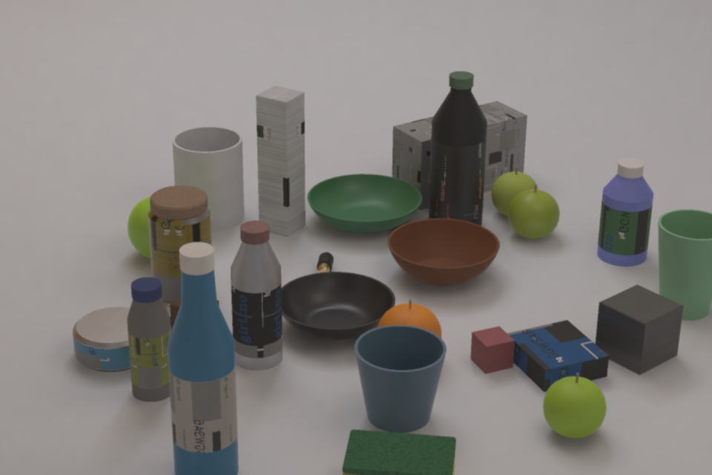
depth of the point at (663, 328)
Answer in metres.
1.50 m
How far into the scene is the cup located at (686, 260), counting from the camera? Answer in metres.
1.57 m
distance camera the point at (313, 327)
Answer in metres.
1.52 m
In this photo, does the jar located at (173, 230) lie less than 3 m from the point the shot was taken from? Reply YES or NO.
YES
